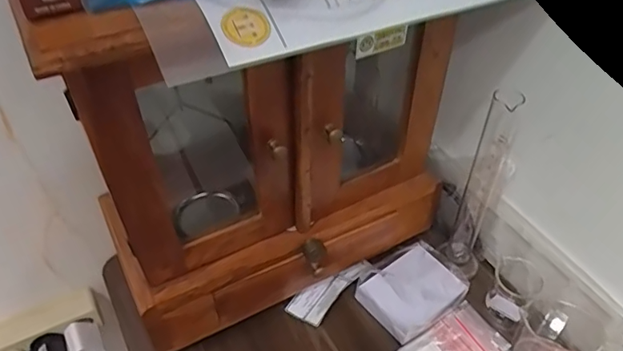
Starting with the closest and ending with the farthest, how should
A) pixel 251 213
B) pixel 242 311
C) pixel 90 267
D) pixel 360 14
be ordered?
pixel 360 14, pixel 251 213, pixel 242 311, pixel 90 267

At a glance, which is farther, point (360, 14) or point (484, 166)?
point (484, 166)

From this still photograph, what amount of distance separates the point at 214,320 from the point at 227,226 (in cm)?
12.5

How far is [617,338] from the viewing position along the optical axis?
51.4cm

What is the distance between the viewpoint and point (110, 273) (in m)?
0.669

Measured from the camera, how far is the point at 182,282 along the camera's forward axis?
1.687ft

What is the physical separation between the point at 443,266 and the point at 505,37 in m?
0.288

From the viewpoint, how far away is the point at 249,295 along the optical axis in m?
0.565

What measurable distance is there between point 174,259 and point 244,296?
102mm

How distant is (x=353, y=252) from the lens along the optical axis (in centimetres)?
61.7

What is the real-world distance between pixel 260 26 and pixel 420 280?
0.392m

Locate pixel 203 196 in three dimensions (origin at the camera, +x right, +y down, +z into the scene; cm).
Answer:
(-12.5, 2.5, 58.7)

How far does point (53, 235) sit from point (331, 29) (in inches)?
17.89

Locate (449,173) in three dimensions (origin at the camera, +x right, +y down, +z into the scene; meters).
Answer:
(0.176, -0.003, 0.642)

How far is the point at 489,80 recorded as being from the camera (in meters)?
0.559

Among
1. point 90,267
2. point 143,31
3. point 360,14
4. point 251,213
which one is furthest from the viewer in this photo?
point 90,267

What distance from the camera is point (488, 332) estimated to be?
1.884 ft

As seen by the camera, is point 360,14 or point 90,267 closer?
point 360,14

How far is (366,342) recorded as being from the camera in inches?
23.13

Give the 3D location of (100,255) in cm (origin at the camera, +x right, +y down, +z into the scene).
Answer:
(-29.3, 11.1, 70.0)

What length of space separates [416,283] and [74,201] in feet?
1.349

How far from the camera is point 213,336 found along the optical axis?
0.579m
